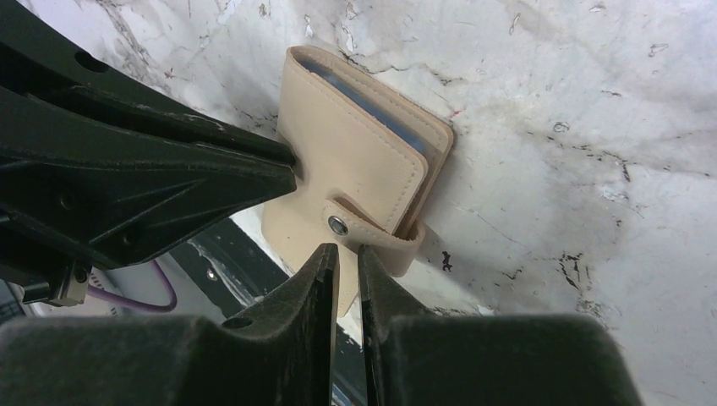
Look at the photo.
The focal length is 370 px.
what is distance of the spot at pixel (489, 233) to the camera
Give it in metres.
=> 0.132 meters
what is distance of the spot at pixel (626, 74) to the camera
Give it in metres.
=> 0.091 meters
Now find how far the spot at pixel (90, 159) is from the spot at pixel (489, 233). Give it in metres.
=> 0.132 meters
